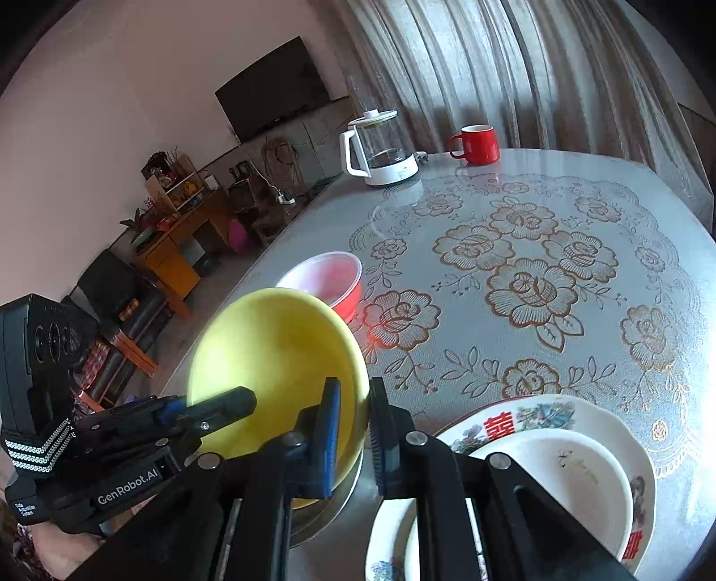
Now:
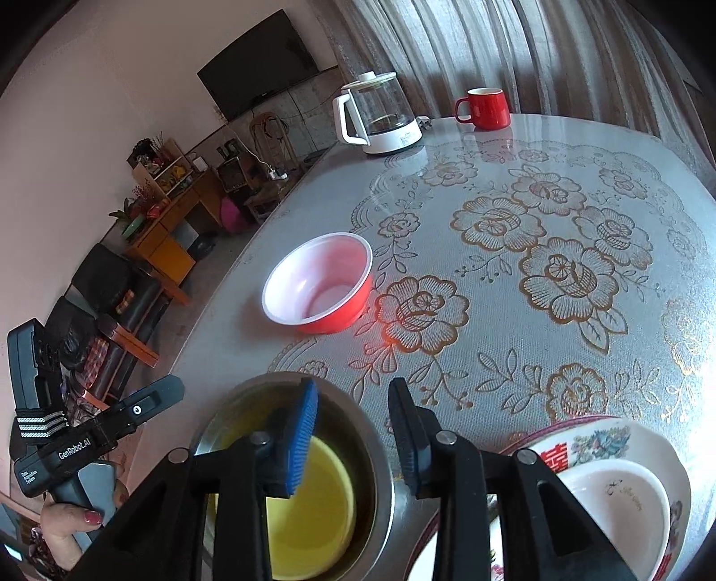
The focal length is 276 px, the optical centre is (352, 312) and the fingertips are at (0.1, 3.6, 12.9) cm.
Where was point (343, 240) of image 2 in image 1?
[338, 258]
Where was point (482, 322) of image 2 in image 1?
[450, 325]
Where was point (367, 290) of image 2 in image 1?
[356, 300]
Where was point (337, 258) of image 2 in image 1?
[332, 273]
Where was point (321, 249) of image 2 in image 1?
[319, 265]
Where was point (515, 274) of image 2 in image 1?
[482, 288]
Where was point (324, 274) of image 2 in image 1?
[319, 287]
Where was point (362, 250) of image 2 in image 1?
[353, 266]
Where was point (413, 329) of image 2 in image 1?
[392, 331]
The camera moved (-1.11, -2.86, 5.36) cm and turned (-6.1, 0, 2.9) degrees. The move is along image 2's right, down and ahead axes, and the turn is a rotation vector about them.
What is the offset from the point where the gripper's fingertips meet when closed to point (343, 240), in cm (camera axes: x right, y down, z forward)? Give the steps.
Same point in image 1: (338, 258)
Lens distortion: too large to triangulate
Depth ≈ 28.1 cm
Right of the camera ≈ -1.0 cm
Down from the camera ≈ -7.5 cm
From the fingertips = (right, down, depth) - fingertips = (-1.0, -7.5, 28.1) - (0.1, 3.6, 12.9) = (-1.1, -11.1, 15.2) cm
Is that point where the fingertips would close? no
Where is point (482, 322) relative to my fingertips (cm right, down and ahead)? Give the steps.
Same point in image 1: (450, 325)
Lens distortion: too large to triangulate
Depth ≈ 22.0 cm
Right of the camera ≈ 11.3 cm
Down from the camera ≈ 0.9 cm
From the fingertips = (right, down, depth) - fingertips = (11.3, 0.9, 22.0) - (0.1, 3.6, 12.9) = (11.2, -2.7, 9.1) cm
Is that point where the fingertips would close? no
